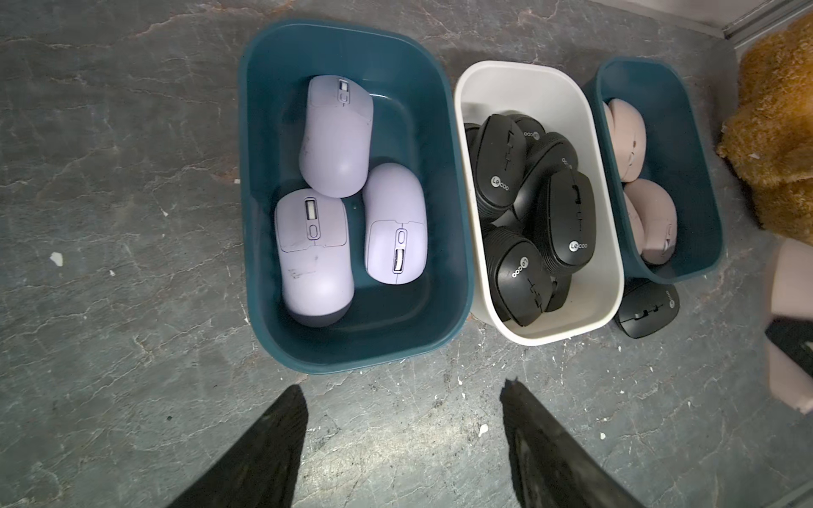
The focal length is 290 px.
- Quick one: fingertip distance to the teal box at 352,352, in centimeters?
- 13.0 centimeters
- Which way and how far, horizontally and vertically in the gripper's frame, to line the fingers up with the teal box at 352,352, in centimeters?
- left: 4.1 centimeters, then down: 7.8 centimeters
